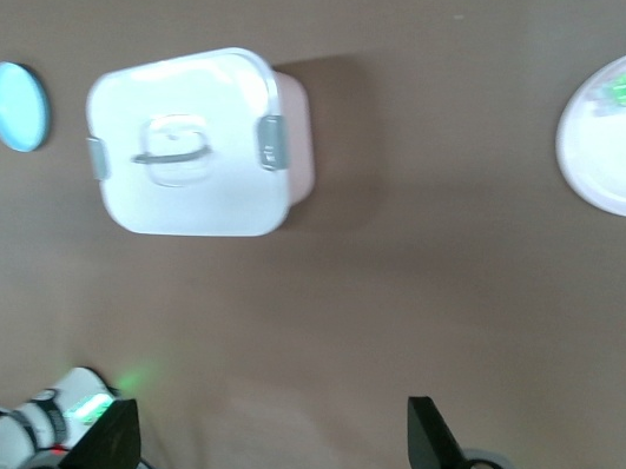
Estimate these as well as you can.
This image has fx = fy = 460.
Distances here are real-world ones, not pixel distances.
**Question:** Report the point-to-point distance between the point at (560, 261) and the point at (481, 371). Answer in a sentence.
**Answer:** Measured point to point, the point at (560, 261) and the point at (481, 371) are 20.0 cm apart.

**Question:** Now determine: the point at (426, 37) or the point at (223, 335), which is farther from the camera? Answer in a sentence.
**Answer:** Of the point at (426, 37) and the point at (223, 335), the camera is farther from the point at (223, 335).

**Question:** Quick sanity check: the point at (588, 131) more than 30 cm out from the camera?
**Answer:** Yes

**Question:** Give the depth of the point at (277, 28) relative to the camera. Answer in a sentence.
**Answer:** The estimated depth of the point at (277, 28) from the camera is 68.4 cm.

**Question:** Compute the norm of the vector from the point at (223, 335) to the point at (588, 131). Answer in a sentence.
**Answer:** The estimated distance from the point at (588, 131) to the point at (223, 335) is 68.7 cm.

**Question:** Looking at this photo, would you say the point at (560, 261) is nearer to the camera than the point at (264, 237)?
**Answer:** Yes

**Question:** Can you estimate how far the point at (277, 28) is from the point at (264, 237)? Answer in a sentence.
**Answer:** Taking depth into account, the point at (264, 237) and the point at (277, 28) are 33.1 cm apart.

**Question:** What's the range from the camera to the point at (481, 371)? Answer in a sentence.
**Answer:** The range from the camera to the point at (481, 371) is 67.2 cm.

